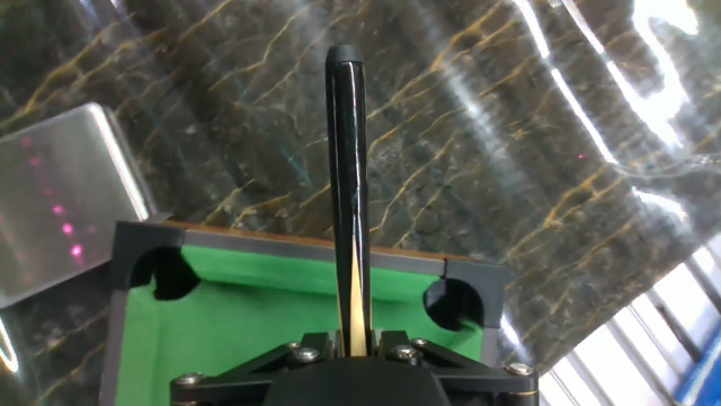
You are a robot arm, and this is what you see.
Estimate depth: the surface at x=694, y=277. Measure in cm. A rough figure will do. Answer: 39 centimeters from the camera.
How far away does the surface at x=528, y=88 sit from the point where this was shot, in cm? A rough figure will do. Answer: The camera is 39 centimeters from the surface at x=528, y=88.
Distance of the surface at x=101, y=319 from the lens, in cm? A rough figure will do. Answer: I'd estimate 36 centimeters.
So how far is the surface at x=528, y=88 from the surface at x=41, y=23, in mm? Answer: Roughly 356 millimeters in a straight line.
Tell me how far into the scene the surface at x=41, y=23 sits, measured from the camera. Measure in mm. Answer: 360 millimeters, roughly.
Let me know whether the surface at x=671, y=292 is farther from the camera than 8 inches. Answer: Yep.
